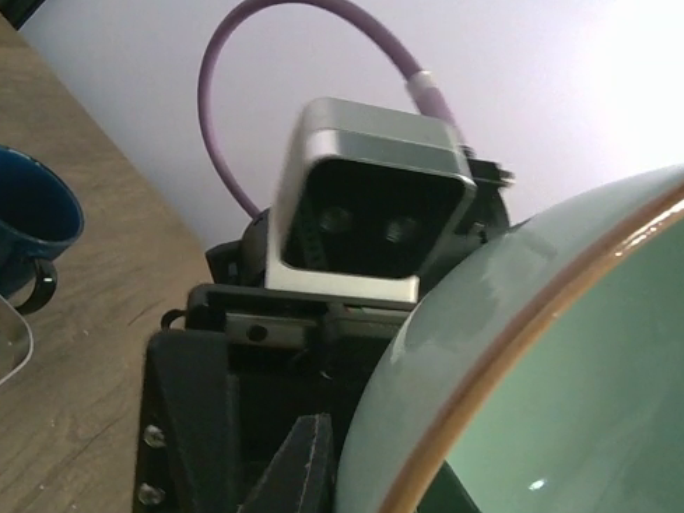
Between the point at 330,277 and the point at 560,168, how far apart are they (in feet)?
2.022

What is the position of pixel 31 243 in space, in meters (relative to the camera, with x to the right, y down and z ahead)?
(-0.203, -0.008, 0.360)

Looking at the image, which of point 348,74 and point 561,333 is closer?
point 561,333

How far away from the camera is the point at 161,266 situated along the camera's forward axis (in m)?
0.630

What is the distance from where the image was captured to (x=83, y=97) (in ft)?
2.536

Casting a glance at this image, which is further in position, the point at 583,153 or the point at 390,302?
the point at 583,153

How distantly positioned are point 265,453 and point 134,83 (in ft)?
2.327

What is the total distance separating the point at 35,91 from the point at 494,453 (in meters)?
0.706

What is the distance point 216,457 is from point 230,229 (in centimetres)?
68.2

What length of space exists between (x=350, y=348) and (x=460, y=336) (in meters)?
0.098

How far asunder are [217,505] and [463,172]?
0.304ft

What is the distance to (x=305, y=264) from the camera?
0.151 metres

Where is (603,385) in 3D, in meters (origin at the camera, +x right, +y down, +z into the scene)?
(0.056, 0.028, 0.117)

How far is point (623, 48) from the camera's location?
2.167 feet

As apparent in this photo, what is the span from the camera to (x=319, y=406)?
0.577ft

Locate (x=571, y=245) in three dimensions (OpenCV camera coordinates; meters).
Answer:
(0.026, -0.001, 0.062)

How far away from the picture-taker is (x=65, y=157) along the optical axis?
0.612 metres

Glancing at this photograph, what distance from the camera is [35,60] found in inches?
27.40

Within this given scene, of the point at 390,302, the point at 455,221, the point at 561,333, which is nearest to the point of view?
the point at 561,333

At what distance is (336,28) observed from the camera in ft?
2.324

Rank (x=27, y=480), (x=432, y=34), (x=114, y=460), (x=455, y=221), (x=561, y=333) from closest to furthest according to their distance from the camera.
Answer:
(x=561, y=333) < (x=455, y=221) < (x=27, y=480) < (x=114, y=460) < (x=432, y=34)

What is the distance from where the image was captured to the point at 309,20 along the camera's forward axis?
71.0 centimetres

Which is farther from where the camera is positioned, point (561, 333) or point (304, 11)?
point (304, 11)
